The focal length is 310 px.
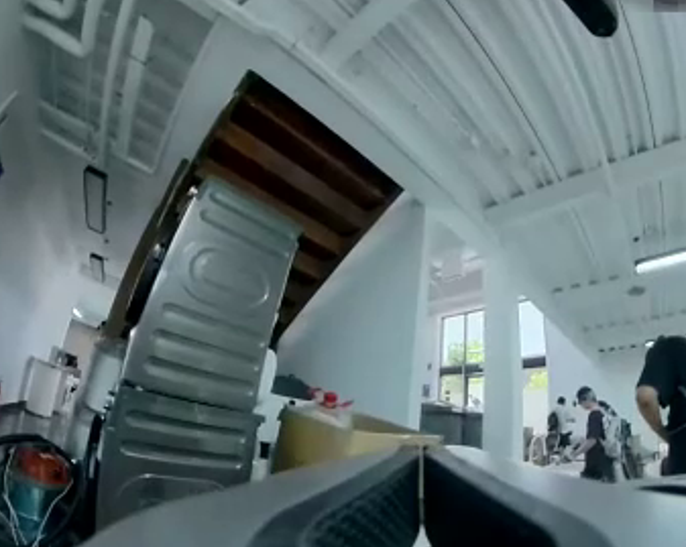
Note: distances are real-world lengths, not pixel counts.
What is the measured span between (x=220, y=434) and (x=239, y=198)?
2.978 feet

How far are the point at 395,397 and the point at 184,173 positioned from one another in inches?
77.29

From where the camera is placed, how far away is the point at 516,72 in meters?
1.338

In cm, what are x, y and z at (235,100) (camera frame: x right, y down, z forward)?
(-63.6, -96.2, 164.8)

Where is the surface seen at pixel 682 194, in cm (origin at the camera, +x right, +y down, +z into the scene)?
(264.7, -73.2, 148.8)

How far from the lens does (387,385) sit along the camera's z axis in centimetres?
167.0

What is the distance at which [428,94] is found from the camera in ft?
5.297

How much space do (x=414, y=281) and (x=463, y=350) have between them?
2.448 meters

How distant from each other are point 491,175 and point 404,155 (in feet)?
2.514

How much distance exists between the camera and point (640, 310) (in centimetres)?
319.0

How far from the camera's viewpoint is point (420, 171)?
1.858m

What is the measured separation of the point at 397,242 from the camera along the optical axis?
213.7cm

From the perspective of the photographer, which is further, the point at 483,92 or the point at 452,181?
the point at 452,181

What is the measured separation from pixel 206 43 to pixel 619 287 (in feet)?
14.348

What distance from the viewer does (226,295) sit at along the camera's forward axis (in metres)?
1.167

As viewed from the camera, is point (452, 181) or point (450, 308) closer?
point (452, 181)

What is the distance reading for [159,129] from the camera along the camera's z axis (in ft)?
7.243

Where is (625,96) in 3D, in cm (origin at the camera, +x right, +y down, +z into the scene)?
(155.6, -110.4, 117.4)

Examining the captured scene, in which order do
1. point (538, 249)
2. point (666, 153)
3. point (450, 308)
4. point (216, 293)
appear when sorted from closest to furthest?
point (216, 293) < point (666, 153) < point (538, 249) < point (450, 308)

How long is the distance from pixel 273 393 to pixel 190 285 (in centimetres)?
101.1

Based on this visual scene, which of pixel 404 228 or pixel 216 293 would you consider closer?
pixel 216 293

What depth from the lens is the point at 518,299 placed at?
223.6 centimetres

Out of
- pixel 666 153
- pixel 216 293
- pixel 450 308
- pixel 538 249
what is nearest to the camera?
pixel 216 293
